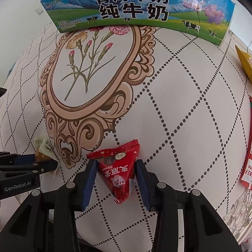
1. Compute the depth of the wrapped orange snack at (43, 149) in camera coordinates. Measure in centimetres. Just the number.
13.8
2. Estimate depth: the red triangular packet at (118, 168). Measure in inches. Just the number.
3.9
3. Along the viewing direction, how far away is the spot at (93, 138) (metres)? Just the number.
0.132
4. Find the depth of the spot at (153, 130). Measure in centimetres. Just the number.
11.7
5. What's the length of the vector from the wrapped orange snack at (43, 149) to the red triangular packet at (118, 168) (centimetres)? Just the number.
11.6
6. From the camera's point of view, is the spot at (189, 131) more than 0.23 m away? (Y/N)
N
